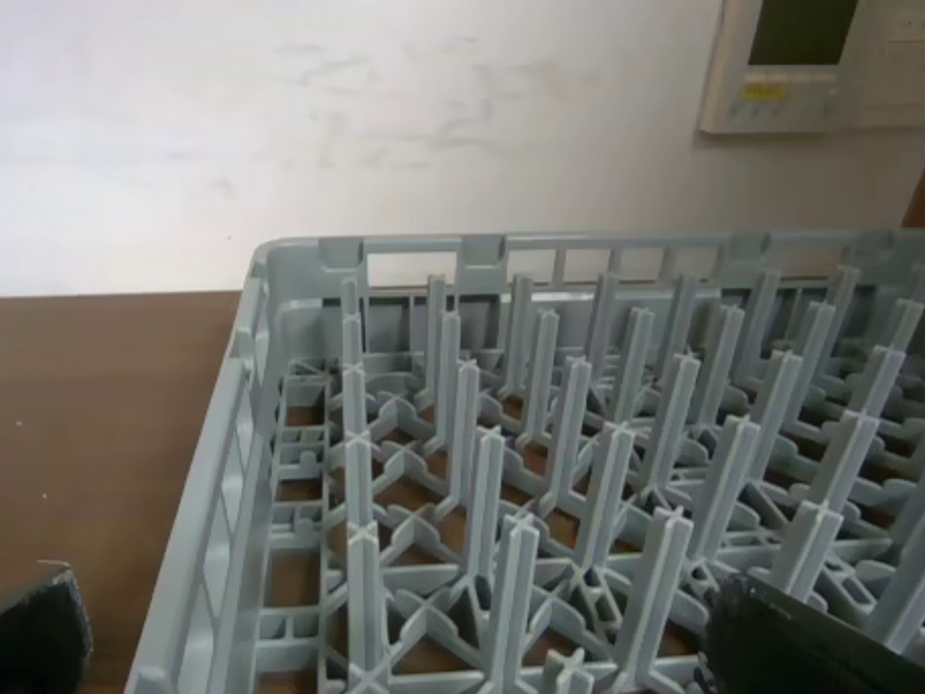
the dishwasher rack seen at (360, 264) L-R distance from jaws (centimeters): left: 2.6
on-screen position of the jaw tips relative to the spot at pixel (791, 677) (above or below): above
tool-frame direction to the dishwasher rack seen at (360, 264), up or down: down
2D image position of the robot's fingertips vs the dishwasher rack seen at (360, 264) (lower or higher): lower
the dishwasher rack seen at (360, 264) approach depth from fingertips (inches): 13.9
